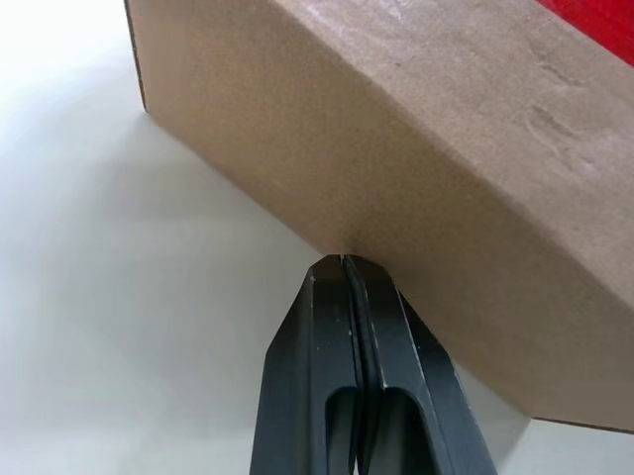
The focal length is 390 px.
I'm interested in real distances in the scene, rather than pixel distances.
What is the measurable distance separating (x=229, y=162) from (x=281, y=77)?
0.130 feet

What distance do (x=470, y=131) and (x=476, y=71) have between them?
0.038ft

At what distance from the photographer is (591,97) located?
0.227ft

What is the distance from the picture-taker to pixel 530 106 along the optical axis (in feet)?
0.217

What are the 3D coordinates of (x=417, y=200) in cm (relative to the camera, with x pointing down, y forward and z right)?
(-0.7, 6.8, 1.8)

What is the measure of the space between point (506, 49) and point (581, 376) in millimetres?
64

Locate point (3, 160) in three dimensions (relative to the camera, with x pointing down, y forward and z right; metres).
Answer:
(-0.020, 0.099, -0.080)

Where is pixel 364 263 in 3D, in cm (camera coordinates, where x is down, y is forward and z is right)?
(0.5, 8.4, 1.0)

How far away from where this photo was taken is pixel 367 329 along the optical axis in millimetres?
67

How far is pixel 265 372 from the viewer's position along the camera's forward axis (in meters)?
0.061

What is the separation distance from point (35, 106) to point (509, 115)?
0.117 metres

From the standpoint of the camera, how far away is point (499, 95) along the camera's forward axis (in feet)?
0.211

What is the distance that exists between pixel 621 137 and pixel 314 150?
0.176 feet

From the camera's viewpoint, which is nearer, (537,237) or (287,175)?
(537,237)

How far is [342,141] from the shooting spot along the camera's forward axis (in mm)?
69

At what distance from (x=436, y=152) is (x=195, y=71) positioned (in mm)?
51

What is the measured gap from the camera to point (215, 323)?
0.316 ft

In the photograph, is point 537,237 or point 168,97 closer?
point 537,237

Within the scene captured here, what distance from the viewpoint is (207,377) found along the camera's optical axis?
93 millimetres

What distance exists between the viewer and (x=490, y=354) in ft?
0.300

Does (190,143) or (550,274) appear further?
(190,143)
